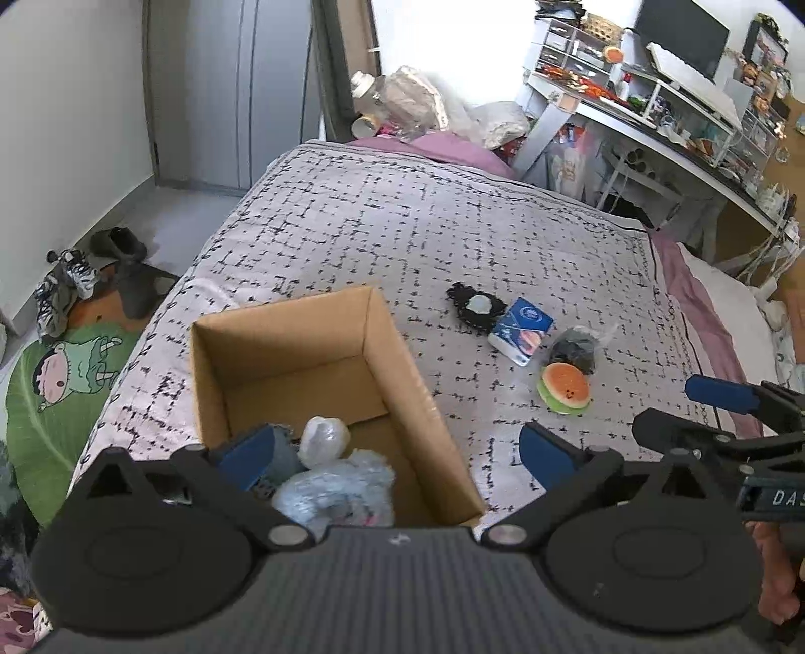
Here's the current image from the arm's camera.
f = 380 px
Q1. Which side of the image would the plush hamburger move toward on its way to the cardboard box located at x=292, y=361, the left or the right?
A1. Left.

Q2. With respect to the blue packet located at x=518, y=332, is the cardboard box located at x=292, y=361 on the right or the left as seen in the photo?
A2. Left.

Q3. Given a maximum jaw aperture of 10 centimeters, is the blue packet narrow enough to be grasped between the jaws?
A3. Yes.

